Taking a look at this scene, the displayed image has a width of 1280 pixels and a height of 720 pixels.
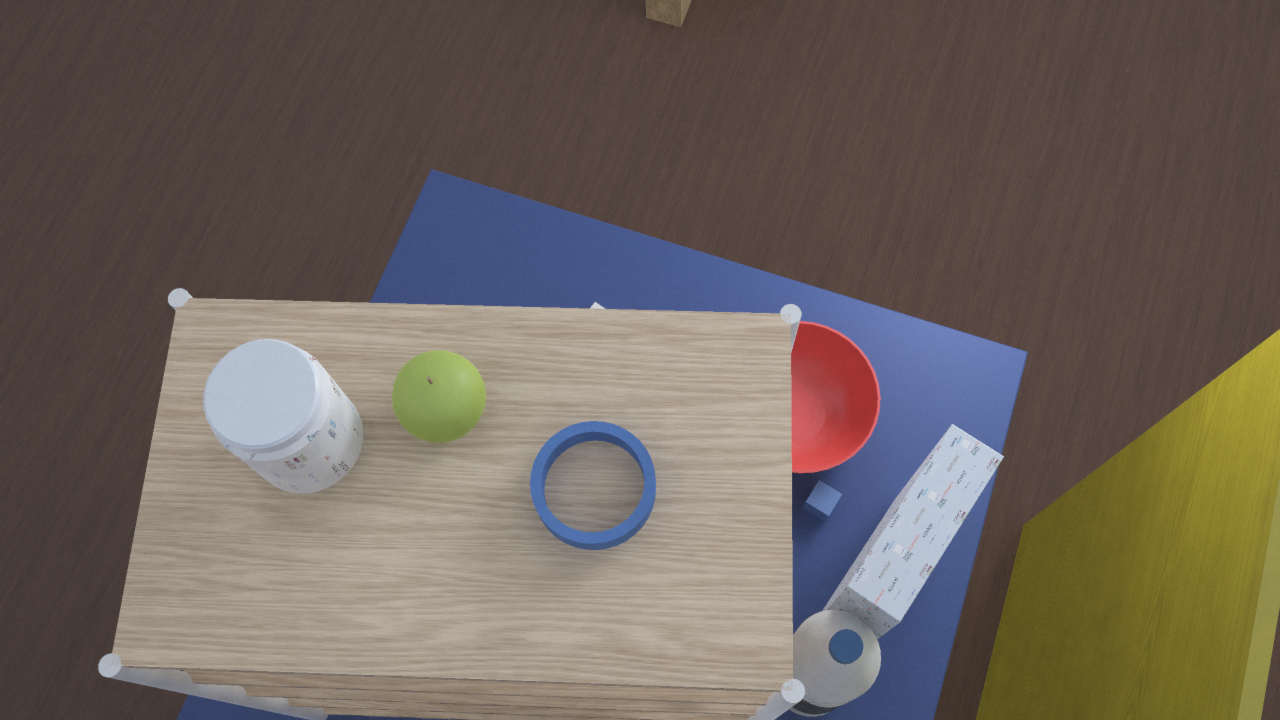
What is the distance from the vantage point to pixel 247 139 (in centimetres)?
252.7

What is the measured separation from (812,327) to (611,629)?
68.7 centimetres

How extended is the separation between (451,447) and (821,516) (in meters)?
0.649

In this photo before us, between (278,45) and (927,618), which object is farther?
(278,45)

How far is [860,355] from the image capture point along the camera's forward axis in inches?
56.87

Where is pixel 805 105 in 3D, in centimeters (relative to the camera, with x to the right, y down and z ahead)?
(35.2, -54.1, 252.4)

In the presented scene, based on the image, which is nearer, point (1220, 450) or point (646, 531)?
point (646, 531)

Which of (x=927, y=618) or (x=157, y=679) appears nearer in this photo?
(x=157, y=679)

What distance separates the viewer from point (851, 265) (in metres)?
2.394

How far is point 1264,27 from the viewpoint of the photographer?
2564 millimetres

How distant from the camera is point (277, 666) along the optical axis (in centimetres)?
85.6

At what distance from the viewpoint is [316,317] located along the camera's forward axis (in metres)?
0.949

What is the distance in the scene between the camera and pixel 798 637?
1162 mm

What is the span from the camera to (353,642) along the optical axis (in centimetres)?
86.0

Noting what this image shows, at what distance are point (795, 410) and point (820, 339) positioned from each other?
0.095m

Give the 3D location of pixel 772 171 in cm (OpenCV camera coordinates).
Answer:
(27.6, -39.2, 247.1)

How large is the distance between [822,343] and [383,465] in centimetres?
71.8
